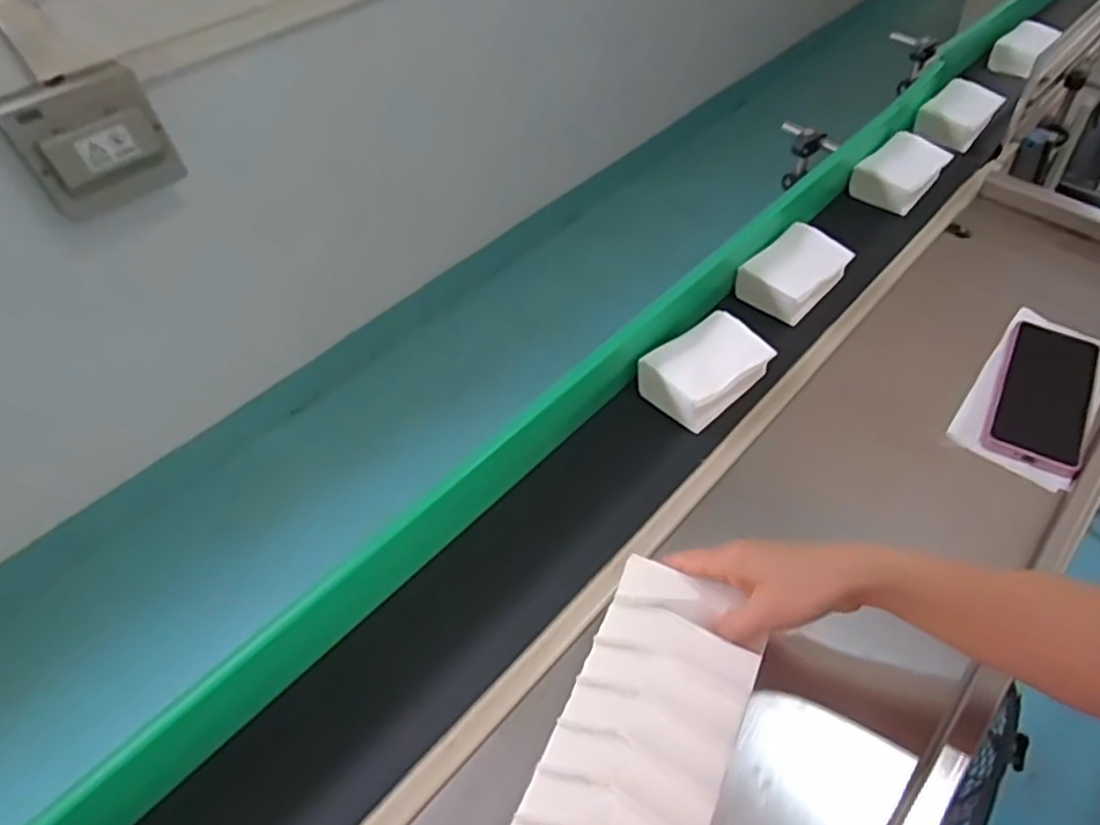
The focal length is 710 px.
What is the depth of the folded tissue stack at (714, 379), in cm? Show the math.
Endpoints: (656, 408), (747, 326)
Actual span ≈ 11.0 cm
Apparent span = sqrt((747 - 656)^2 + (408 - 326)^2) = 122 px
Depth = focal length * actual span / apparent span = 710 * 11.0 / 122 = 64.0 cm
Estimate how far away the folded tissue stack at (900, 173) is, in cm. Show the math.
Endpoints: (923, 138), (870, 205)
Actual span ≈ 10.3 cm
Apparent span = sqrt((923 - 870)^2 + (205 - 138)^2) = 85 px
Depth = focal length * actual span / apparent span = 710 * 10.3 / 85 = 86.0 cm
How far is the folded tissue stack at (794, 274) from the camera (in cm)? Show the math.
Endpoints: (827, 234), (754, 308)
Actual span ≈ 10.5 cm
Apparent span = sqrt((827 - 754)^2 + (308 - 234)^2) = 104 px
Depth = focal length * actual span / apparent span = 710 * 10.5 / 104 = 71.7 cm
